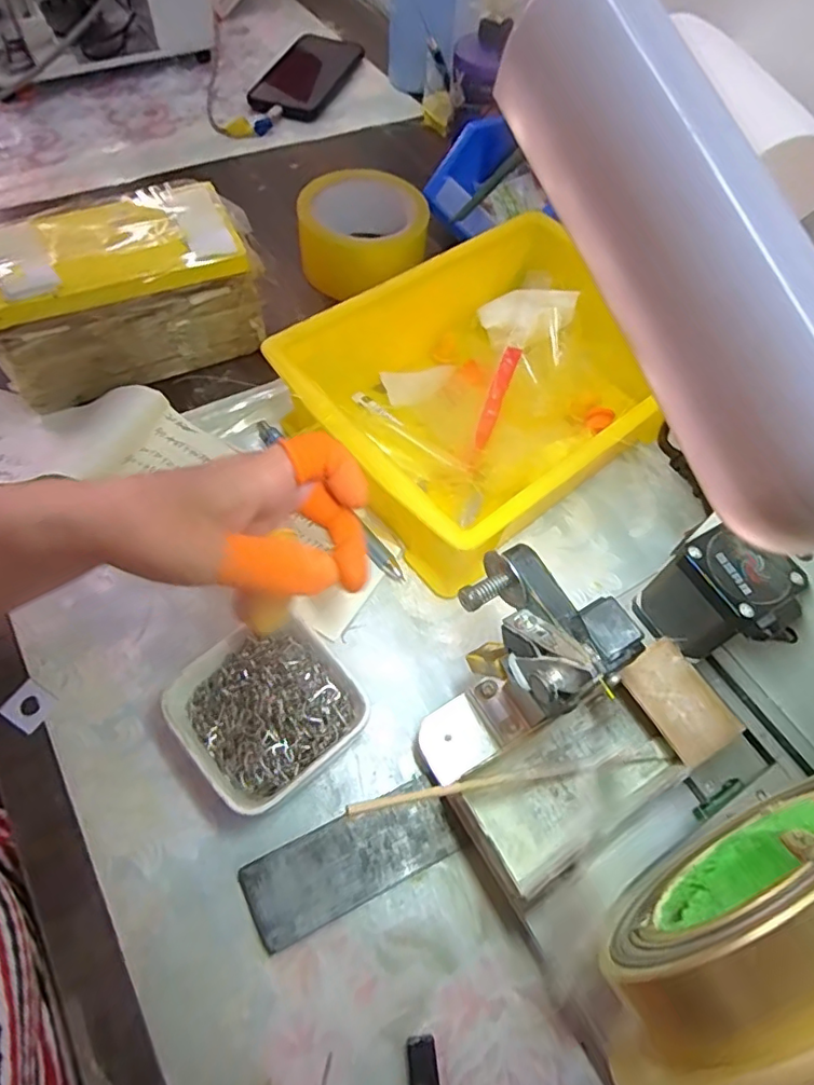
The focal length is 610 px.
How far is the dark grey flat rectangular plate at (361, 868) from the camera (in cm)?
28.9
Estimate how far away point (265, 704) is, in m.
0.291
